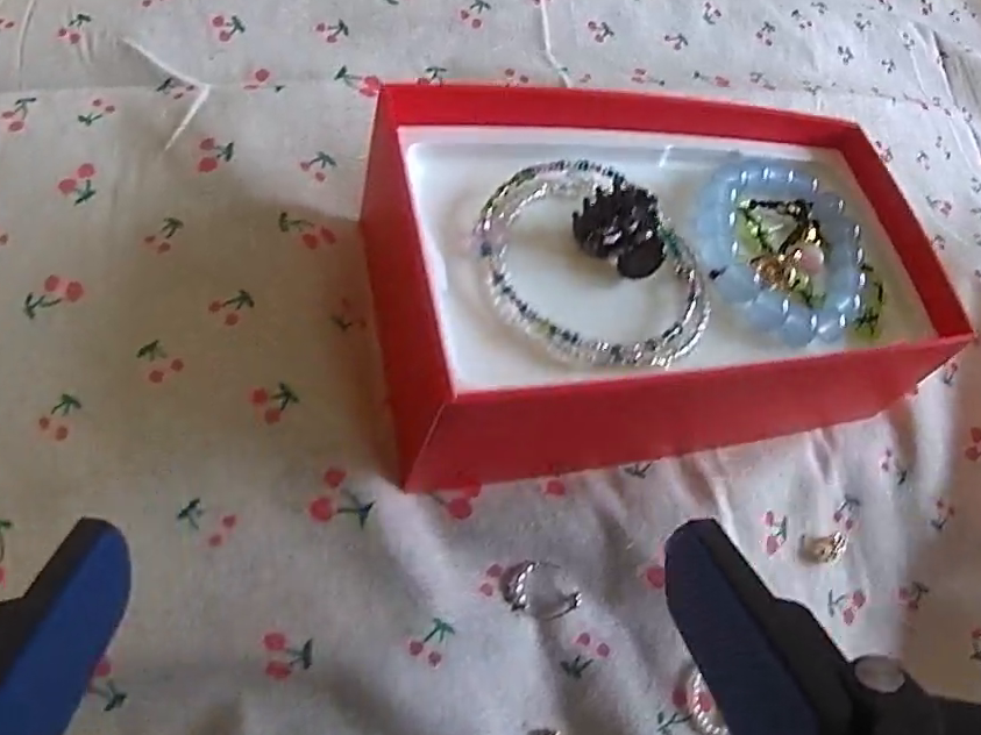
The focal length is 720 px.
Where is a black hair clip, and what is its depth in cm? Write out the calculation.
Pixel: (619, 220)
Opposite edges: (584, 202), (665, 252)
Size in the image = √((665 - 584)² + (252 - 202)²) = 95 px
Real size ≈ 2.5 cm
Depth = focal length · real size / size in the image = 720 · 2.5 / 95 = 18.9 cm
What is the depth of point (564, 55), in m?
0.27
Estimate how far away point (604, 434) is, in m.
0.17
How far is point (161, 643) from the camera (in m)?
0.15
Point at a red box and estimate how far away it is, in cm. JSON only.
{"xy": [457, 435], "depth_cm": 15.3}
